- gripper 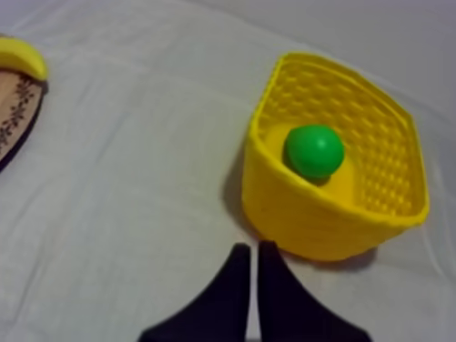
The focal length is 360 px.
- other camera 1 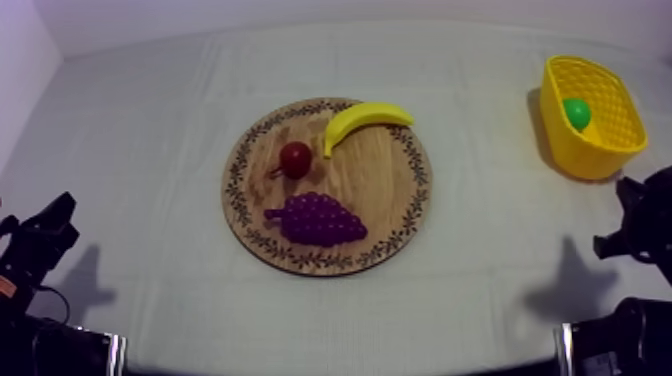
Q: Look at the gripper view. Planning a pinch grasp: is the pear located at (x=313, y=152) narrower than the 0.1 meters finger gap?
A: yes
